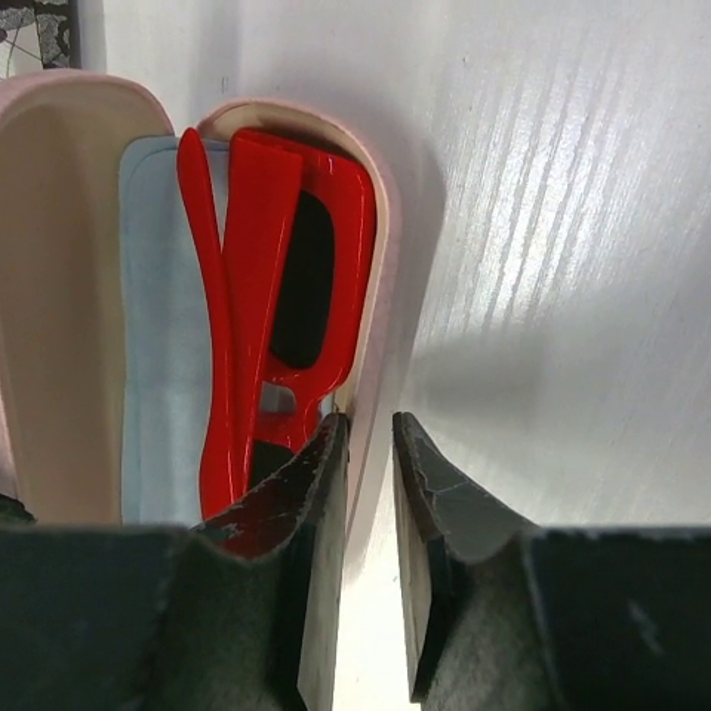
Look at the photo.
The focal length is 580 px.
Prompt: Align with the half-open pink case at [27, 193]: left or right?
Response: left

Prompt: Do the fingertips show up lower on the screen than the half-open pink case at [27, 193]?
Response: yes

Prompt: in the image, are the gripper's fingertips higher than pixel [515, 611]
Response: yes

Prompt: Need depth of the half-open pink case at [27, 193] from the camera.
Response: 0.118 m

